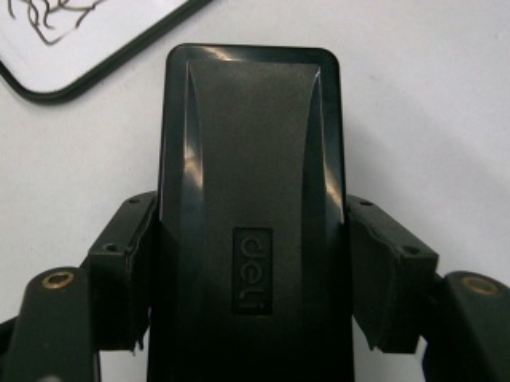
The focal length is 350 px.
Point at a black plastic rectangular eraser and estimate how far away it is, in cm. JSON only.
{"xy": [251, 307], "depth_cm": 7.4}
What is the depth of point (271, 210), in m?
0.08
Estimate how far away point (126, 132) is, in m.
0.14
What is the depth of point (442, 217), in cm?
12.3
